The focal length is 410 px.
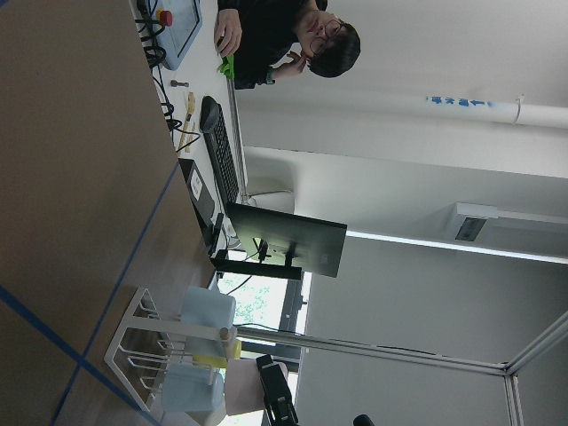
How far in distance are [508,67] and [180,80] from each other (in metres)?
2.307

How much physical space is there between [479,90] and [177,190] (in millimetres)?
2467

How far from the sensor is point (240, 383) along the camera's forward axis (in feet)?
1.895

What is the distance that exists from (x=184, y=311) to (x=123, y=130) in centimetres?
30.3

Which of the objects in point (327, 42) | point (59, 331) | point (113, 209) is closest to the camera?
point (59, 331)

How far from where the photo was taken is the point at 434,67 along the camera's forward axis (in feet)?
8.603

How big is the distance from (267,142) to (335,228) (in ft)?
5.053

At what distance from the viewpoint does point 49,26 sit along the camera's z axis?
0.430m

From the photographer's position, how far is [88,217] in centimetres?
54.0

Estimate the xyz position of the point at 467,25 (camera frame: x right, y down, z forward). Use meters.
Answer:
(1.061, -1.103, 2.387)

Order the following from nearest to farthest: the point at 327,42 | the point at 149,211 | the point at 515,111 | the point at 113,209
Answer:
the point at 113,209 < the point at 149,211 < the point at 327,42 < the point at 515,111

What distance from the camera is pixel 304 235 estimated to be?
1110mm

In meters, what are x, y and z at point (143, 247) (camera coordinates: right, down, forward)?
(-0.241, 0.054, 0.705)

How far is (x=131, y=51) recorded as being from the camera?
594mm

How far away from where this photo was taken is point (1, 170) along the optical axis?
1.288ft

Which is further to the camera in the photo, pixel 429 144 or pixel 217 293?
pixel 429 144

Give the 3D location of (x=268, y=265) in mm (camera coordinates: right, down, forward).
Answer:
(-49, 154, 1262)

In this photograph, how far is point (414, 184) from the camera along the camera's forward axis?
2.480m

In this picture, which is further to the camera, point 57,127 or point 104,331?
point 104,331

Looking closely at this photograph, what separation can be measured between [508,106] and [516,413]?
175.8 centimetres

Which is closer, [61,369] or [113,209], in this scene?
[61,369]

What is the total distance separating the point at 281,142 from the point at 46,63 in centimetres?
207.0

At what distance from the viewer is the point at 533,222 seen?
2.494 metres
